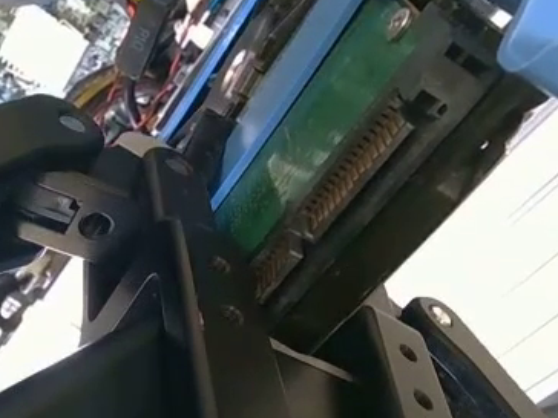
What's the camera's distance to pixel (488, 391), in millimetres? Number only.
113
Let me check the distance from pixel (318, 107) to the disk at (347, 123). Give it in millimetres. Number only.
12
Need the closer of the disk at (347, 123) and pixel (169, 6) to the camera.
disk at (347, 123)
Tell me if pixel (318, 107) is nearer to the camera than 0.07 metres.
Nope.
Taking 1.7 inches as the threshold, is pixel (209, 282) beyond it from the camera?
Yep.
